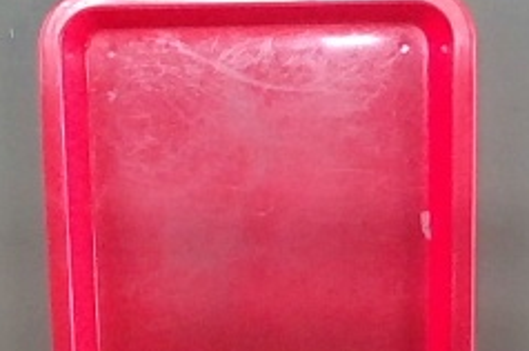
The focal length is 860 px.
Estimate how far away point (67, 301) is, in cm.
54.0
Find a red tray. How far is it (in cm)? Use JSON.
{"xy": [256, 147], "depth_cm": 55.6}
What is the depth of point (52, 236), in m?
0.54
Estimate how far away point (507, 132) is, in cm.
55.2
